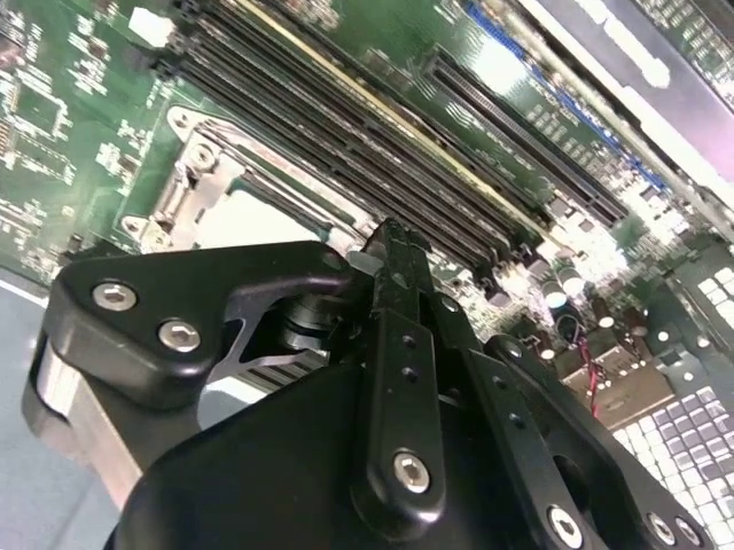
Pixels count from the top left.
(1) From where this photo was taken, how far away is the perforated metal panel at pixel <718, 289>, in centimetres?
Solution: About 16.5 cm.
